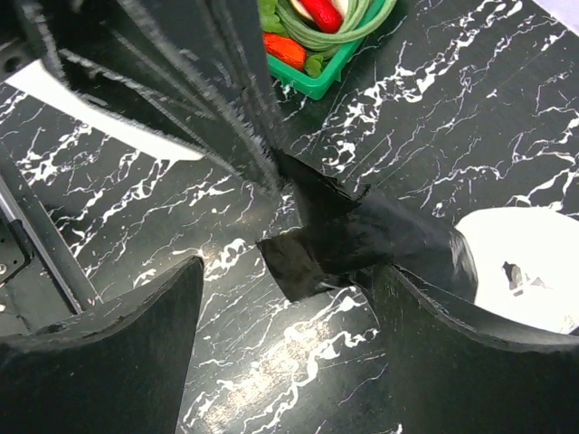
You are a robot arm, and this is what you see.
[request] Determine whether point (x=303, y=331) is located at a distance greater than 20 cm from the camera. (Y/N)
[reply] Y
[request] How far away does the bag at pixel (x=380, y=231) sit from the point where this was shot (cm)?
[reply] 12.0 cm
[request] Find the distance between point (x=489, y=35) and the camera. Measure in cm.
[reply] 46.7 cm
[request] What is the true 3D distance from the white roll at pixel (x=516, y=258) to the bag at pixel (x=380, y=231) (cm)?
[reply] 27.6 cm
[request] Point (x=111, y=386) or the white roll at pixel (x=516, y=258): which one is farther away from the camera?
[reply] the white roll at pixel (x=516, y=258)
